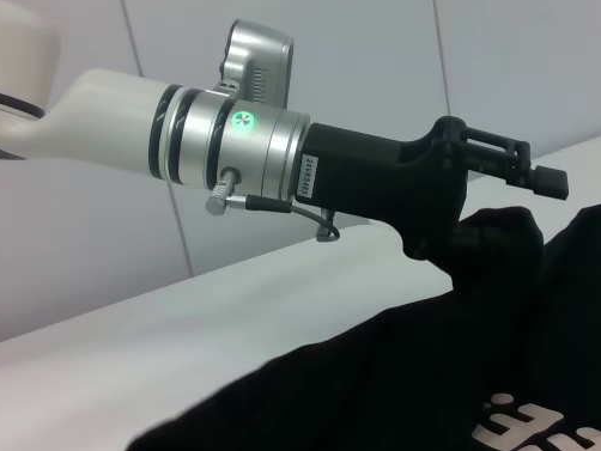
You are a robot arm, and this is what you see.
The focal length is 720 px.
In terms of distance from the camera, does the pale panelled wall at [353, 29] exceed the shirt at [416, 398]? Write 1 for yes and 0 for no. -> 1
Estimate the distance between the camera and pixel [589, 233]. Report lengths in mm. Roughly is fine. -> About 686 mm.
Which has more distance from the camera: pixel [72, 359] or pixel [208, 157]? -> Pixel [72, 359].
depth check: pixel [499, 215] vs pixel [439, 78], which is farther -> Pixel [439, 78].
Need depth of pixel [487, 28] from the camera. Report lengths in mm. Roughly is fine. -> About 987 mm.
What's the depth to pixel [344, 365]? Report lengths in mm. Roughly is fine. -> About 483 mm.
